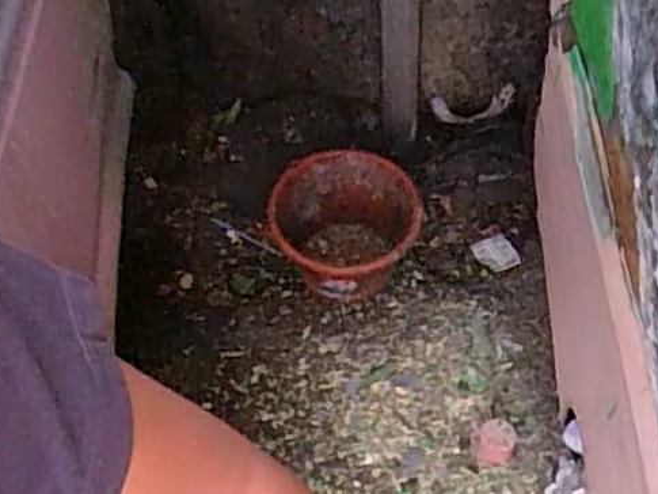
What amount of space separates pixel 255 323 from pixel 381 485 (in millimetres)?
385

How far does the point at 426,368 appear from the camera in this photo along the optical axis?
143.6 cm

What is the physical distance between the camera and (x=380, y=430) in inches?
54.43

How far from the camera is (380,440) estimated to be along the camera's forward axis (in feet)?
4.51

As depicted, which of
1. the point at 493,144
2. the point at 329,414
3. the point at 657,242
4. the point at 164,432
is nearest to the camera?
the point at 164,432

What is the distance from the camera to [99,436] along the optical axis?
29.8 centimetres

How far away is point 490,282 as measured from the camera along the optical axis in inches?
60.49

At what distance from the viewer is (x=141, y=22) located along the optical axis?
1513mm

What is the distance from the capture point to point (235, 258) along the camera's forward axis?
157.6 cm

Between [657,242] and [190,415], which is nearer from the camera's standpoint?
[190,415]

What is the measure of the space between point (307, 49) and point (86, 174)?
519mm

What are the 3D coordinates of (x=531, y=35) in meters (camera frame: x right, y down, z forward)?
(0.391, -0.408, 1.543)

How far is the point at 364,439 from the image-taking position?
137.8 centimetres

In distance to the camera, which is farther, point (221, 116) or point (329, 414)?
point (221, 116)

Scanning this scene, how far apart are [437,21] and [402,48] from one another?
0.09 m

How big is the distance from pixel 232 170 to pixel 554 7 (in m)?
0.95

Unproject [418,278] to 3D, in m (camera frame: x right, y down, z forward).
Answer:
(0.171, 0.061, 1.530)

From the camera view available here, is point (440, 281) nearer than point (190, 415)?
No

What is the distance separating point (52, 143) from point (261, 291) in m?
0.48

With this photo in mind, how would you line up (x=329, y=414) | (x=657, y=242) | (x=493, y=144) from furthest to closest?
(x=493, y=144) > (x=329, y=414) > (x=657, y=242)

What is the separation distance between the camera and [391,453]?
135.7 cm

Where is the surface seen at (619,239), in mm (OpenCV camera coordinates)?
(237, -6, 649)

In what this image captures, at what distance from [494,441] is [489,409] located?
0.265ft
